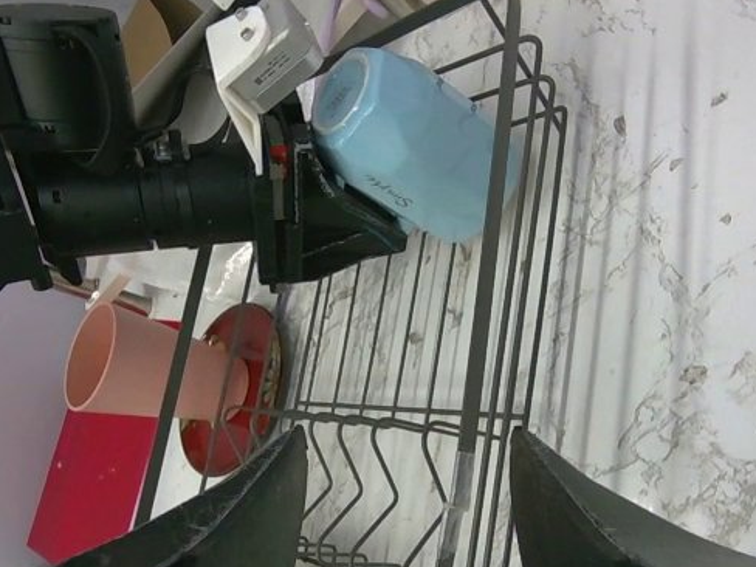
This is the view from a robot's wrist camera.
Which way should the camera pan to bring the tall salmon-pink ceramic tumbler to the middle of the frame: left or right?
left
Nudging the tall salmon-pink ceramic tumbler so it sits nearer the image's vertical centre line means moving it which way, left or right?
right
